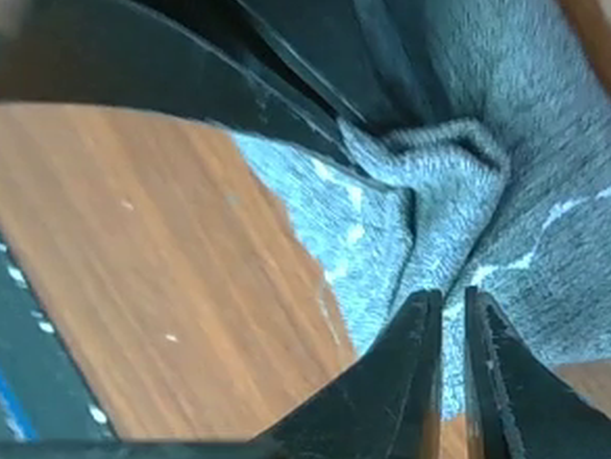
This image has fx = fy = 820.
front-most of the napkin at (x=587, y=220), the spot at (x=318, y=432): The spot at (x=318, y=432)
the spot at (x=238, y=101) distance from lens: 13.5 centimetres
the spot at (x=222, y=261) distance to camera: 26.9 centimetres
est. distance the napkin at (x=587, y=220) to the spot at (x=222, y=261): 14.1 centimetres
